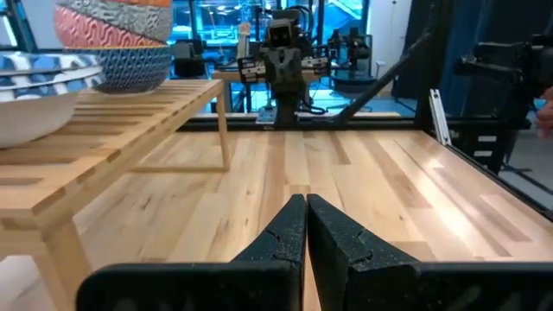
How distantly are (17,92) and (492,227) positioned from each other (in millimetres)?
501

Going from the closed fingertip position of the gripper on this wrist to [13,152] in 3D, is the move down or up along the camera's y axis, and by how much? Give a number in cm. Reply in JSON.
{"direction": "up", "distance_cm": 2.3}

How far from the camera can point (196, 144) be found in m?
0.67

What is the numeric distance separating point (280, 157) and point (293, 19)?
0.28 metres

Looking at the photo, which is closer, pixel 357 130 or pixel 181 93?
pixel 181 93

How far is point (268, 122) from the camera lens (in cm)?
76.3

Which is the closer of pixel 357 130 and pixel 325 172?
pixel 325 172

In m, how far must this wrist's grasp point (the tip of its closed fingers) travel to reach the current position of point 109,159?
0.13

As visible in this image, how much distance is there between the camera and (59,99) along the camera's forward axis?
0.19 metres

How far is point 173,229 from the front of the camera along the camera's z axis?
1.220ft

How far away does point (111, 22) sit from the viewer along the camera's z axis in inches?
11.28

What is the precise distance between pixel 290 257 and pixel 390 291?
23 mm

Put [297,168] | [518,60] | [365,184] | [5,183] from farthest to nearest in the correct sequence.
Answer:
[518,60] > [297,168] > [365,184] > [5,183]

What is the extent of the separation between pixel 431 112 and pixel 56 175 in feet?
2.56

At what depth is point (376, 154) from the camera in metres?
0.61

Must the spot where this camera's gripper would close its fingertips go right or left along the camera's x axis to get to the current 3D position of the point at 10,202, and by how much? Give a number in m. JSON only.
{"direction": "left", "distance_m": 0.130}

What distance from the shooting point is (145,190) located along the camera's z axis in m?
0.47

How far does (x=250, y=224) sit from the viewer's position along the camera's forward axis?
0.38m

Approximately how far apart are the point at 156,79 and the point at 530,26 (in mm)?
3650

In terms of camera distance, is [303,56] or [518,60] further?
[518,60]

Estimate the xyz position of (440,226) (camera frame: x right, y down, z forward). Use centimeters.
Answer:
(21.6, 9.2, 37.2)

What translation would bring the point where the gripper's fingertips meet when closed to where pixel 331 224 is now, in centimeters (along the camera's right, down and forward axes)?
(0.5, -0.1, -3.1)

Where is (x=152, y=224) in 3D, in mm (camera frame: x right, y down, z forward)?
(-174, 90, 382)

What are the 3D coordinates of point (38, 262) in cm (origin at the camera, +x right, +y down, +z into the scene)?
(-11.4, 4.9, 13.1)

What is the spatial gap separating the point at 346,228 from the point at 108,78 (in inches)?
13.18

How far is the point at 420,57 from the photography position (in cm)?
69.7

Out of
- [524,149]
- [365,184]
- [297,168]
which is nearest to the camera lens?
[365,184]
